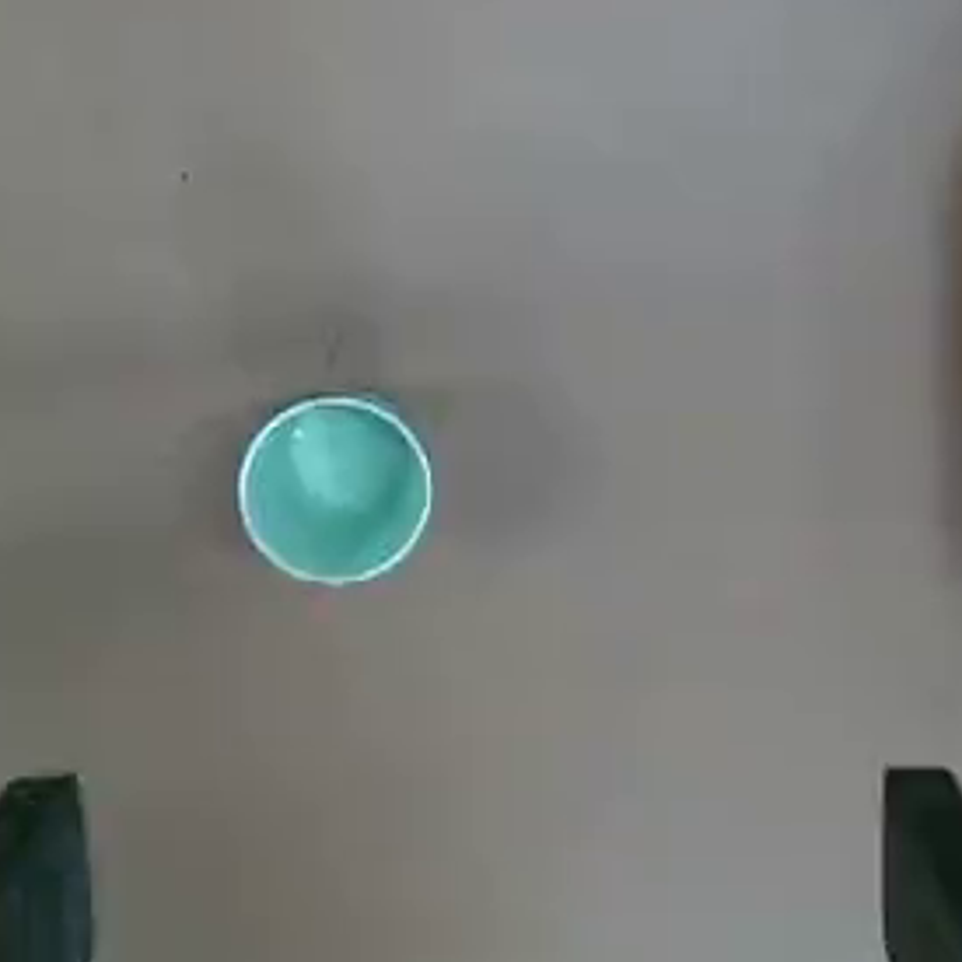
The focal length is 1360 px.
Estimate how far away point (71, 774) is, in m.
0.63
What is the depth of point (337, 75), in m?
0.62
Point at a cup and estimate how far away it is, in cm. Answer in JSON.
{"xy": [330, 487], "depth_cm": 59.7}
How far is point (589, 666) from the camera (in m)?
0.65
